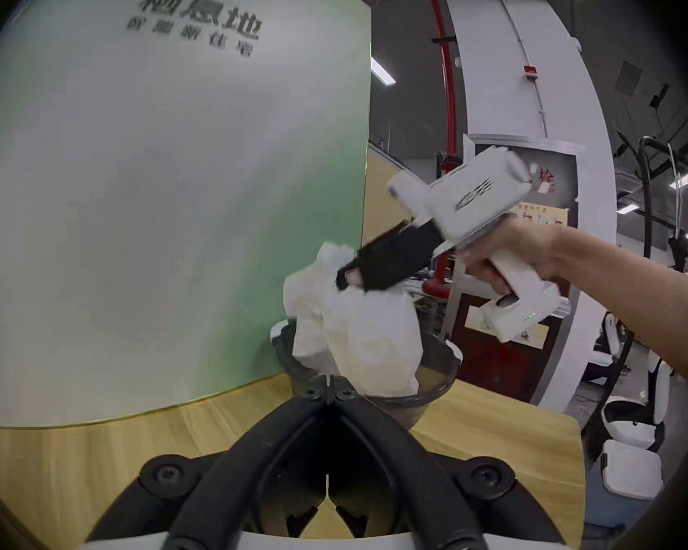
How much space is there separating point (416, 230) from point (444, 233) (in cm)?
2.6

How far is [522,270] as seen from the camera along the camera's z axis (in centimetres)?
18.7

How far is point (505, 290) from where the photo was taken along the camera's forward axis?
20.2 centimetres

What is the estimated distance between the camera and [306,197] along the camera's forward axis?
1.706ft

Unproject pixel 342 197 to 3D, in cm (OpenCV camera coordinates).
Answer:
(-0.3, -21.0, 60.8)

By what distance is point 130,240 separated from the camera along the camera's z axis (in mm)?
259

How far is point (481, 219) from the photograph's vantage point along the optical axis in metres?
0.17

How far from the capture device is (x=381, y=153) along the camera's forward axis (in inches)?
29.89

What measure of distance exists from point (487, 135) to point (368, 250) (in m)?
1.24

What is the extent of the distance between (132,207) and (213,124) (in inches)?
8.21

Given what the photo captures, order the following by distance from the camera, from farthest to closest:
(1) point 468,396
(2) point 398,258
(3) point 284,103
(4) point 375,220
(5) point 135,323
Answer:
(4) point 375,220 > (1) point 468,396 > (3) point 284,103 > (5) point 135,323 > (2) point 398,258

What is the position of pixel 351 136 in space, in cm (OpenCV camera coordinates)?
(2.8, -39.9, 59.7)

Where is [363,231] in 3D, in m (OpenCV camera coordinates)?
(0.063, -0.136, 0.716)

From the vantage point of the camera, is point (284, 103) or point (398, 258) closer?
point (398, 258)

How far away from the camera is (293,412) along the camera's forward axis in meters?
0.07

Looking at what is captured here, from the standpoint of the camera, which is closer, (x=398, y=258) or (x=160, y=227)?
(x=398, y=258)

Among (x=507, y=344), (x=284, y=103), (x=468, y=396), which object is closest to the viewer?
(x=284, y=103)

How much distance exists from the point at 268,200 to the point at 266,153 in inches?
3.95

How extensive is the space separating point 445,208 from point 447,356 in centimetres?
37.2

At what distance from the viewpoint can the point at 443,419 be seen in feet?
1.39

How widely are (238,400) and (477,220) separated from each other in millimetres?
521

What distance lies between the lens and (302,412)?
0.07m

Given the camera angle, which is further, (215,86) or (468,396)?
(468,396)
